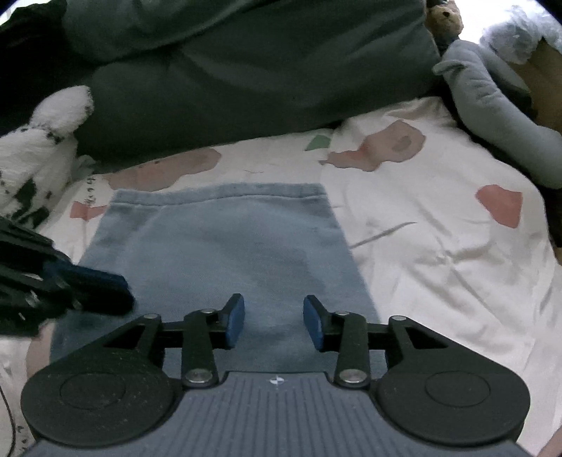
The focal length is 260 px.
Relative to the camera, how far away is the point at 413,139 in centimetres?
32.6

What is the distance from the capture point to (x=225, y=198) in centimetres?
21.1

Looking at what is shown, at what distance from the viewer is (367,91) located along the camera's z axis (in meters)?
0.352

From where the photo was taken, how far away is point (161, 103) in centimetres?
36.8

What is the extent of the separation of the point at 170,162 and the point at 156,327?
379 mm

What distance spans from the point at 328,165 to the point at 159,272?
0.267 m

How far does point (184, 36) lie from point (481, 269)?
0.529 meters

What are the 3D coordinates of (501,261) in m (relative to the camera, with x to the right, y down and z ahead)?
(0.252, 0.023, 0.220)

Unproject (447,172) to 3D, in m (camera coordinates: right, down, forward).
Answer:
(0.214, -0.089, 0.281)

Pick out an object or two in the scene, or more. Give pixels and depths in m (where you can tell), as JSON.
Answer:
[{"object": "grey plush toy", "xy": [492, 105]}, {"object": "dark green pillow", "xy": [246, 70], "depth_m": 0.348}, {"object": "patterned bed sheet", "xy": [439, 229], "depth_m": 0.247}, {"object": "black-and-white plush", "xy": [39, 155]}]

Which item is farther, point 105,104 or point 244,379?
point 105,104

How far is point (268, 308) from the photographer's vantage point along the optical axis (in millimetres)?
151

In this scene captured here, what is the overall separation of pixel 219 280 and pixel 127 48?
45.8cm

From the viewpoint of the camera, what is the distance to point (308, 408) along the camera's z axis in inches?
1.89

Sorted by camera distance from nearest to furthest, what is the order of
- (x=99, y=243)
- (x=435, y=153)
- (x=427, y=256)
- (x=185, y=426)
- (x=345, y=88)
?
(x=185, y=426) → (x=99, y=243) → (x=427, y=256) → (x=435, y=153) → (x=345, y=88)

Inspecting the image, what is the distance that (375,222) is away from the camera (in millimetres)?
264

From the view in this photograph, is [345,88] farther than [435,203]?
Yes

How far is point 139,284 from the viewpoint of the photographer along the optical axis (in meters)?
0.148
